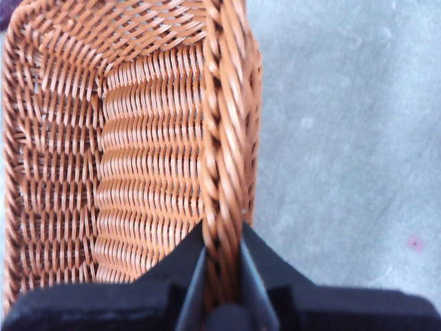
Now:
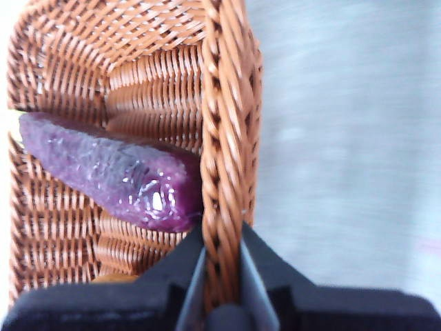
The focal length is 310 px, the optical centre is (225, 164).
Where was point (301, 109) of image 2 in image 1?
[321, 101]
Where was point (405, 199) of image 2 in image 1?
[395, 198]
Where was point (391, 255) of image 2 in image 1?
[373, 241]
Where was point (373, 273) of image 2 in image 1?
[355, 254]
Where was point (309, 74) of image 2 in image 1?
[336, 73]
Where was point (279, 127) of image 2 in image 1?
[297, 112]
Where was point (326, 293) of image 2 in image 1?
on the gripper
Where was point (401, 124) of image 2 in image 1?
[405, 136]
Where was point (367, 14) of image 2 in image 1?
[397, 38]
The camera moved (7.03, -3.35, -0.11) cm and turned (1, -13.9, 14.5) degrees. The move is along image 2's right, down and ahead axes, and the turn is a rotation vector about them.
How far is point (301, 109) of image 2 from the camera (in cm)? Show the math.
Match in image 1: (321, 101)
Lens distortion: small
Without the rotation = (321, 101) rotated by (-1, 13.9, -14.5) degrees = (389, 66)
Shift in x = 389 − 301 = 88 px
Pixels from centre = 389 − 225 = 164 px
Depth = (focal length × move right − pixels from centre × move ahead) ÷ shift = (310 × 7.03 − 164 × (-0.11)) ÷ 88 = (2179.3 − (-18.04)) ÷ 88 = 2197.34 ÷ 88 = 25.0 cm
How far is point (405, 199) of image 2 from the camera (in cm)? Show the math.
Match in image 1: (395, 198)
Lens distortion: small
Without the rotation = (395, 198) rotated by (-1, 13.9, -14.5) degrees = (515, 148)
Shift in x = 515 − 405 = 110 px
Pixels from centre = 515 − 225 = 290 px
Depth = (focal length × move right − pixels from centre × move ahead) ÷ shift = (310 × 7.03 − 290 × (-0.11)) ÷ 110 = (2179.3 − (-31.9)) ÷ 110 = 2211.2 ÷ 110 = 20.1 cm
